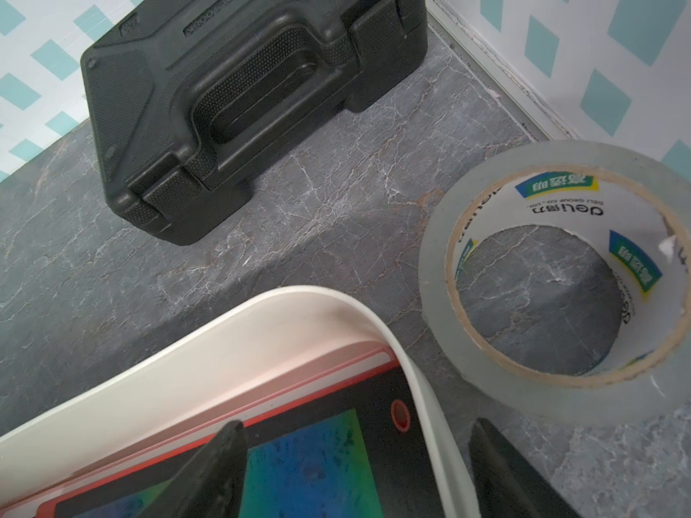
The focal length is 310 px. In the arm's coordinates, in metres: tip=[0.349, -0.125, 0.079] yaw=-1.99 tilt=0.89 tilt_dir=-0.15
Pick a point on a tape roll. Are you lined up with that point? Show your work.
Tape roll: at (580, 288)
Going straight down, the gripper lands at: (399, 433)
Offset right in the picture ≈ 0.091 m
Offset up in the picture ≈ 0.062 m
Picture right, in the arm's axes = (cos(yaw), sin(yaw)) = (cos(-1.99), sin(-1.99)) = (-0.407, -0.913)
Picture up, in the arm's axes = (-sin(yaw), cos(yaw)) = (0.913, -0.407)
Move = offset right × picture right + offset up × picture up = 0.091 × (-0.407, -0.913) + 0.062 × (0.913, -0.407) = (0.020, -0.108) m
Target = tip + move = (0.349, -0.125) + (0.020, -0.108) = (0.369, -0.233) m
Distance to move = √(0.020² + (-0.108)²) = 0.110 m
Lined up (within 0.02 m)? 0.110 ≥ 0.02, so no
